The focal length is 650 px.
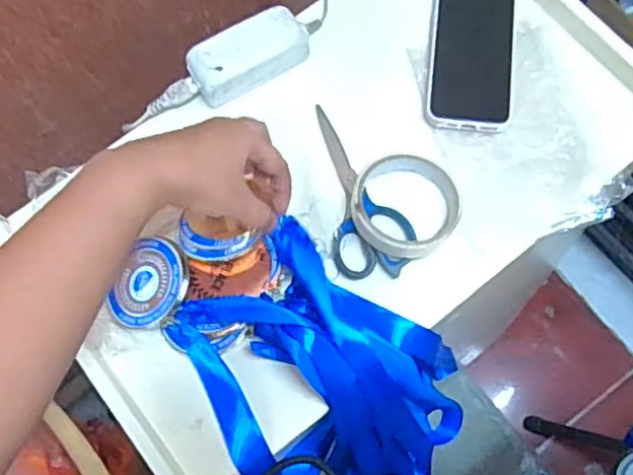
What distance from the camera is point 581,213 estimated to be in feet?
1.714

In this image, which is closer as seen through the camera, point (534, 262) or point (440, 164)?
point (440, 164)

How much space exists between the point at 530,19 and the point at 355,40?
0.162 m

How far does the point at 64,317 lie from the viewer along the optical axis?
0.370m

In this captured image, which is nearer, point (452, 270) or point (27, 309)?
point (27, 309)

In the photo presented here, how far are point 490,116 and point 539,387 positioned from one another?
34.68 inches

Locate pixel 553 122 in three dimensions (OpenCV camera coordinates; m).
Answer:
(0.206, -0.100, 0.561)

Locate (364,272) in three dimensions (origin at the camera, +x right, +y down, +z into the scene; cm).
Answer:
(4.0, 2.9, 52.8)

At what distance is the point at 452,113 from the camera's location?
1.859 ft

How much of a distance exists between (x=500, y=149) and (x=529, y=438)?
2.898ft

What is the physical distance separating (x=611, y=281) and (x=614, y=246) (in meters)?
0.086

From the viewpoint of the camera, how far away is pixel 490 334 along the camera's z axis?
126.8cm

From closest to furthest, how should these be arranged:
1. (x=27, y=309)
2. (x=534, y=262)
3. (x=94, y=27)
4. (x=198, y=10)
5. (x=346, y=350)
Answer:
(x=27, y=309), (x=346, y=350), (x=94, y=27), (x=198, y=10), (x=534, y=262)

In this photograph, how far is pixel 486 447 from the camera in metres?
1.221

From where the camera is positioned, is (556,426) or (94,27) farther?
(556,426)

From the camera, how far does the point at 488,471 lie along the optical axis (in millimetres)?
1209

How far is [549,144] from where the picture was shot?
21.56 inches

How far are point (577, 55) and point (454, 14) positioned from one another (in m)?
0.118

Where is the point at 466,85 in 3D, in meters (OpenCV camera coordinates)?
(0.132, -0.133, 0.572)

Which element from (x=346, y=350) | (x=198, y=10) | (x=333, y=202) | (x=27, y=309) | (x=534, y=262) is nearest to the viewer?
(x=27, y=309)

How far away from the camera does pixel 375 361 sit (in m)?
0.497

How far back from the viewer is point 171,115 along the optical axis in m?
0.582

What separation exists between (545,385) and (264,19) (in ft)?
3.282
